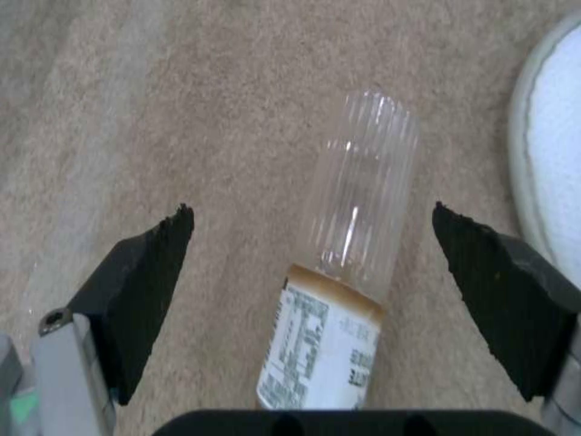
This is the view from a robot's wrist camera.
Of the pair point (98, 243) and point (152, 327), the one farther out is point (98, 243).
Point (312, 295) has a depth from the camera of 5.3 inches.
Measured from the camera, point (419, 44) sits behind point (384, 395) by 1.5 inches.
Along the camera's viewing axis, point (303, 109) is 8.4 inches out.
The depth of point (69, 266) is 9.0 inches.
